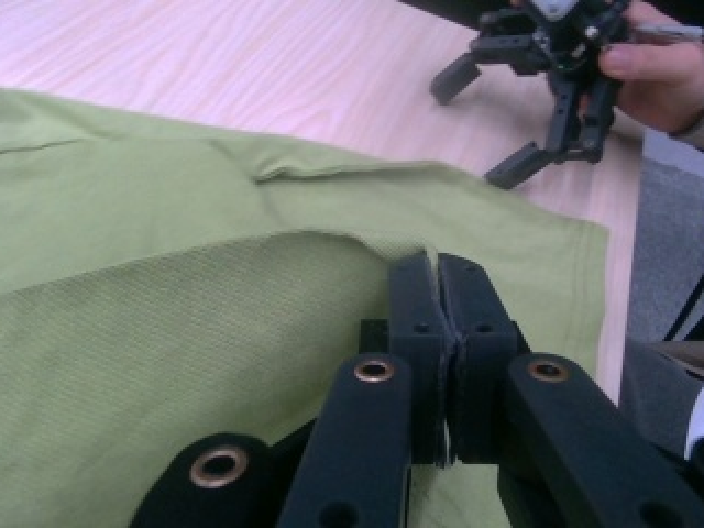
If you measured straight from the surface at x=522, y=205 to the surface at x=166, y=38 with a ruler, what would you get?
Approximately 30.5 centimetres.
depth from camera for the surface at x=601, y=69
About 28.6 centimetres from the camera.
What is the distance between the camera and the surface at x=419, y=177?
Close to 32.7 centimetres.
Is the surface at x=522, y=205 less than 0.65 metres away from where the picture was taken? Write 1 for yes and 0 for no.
1
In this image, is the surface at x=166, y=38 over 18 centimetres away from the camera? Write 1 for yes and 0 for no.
1
